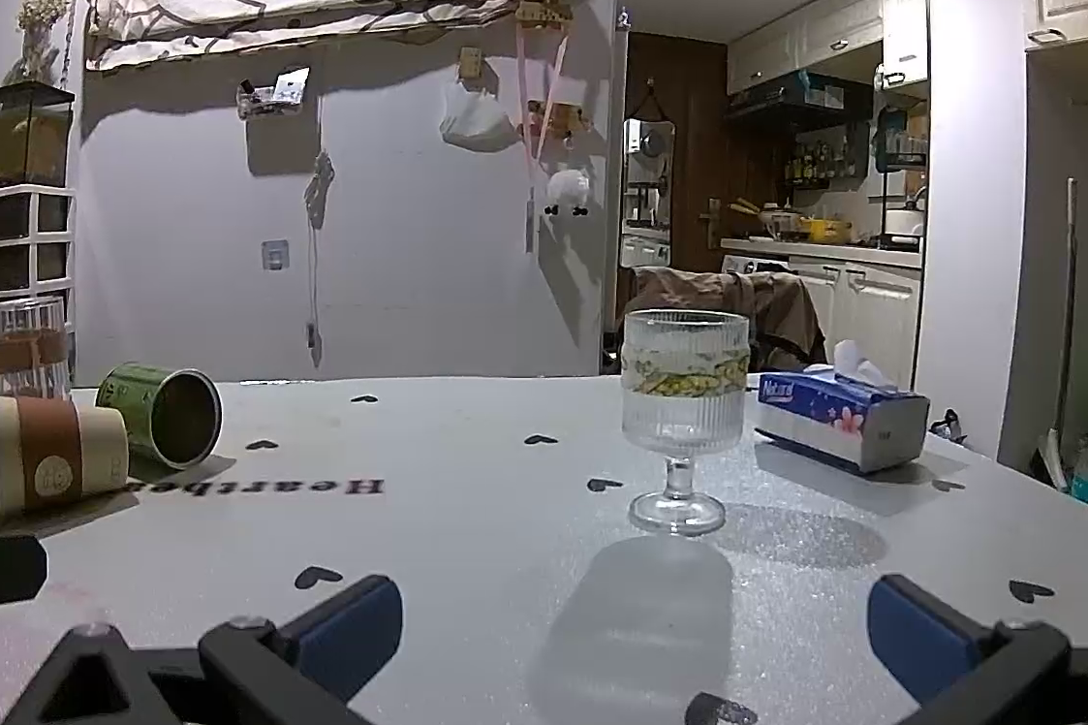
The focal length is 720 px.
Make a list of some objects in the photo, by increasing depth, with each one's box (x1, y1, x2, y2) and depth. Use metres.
1. clear drinking glass: [622, 309, 750, 535]; 0.384 m
2. green paper cup: [96, 363, 222, 470]; 0.463 m
3. blue tissue box: [756, 369, 930, 474]; 0.514 m
4. white plastic bag: [440, 82, 519, 151]; 1.288 m

